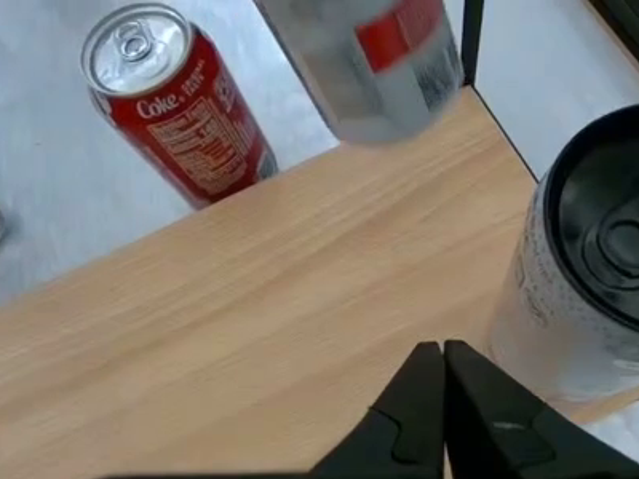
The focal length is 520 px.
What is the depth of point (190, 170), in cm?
27.9
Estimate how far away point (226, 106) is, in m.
0.26
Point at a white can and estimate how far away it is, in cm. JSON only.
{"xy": [371, 53], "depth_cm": 16.5}
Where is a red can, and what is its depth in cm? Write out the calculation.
Position in the image: (165, 95)
Edges: (122, 132), (229, 72)
Size in the image = √((229 − 122)² + (132 − 72)²) = 123 px
True size ≈ 5.9 cm
Depth = focal length × true size ÷ size in the image = 520 × 5.9 ÷ 123 = 24.9 cm
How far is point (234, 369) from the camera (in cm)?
26.6
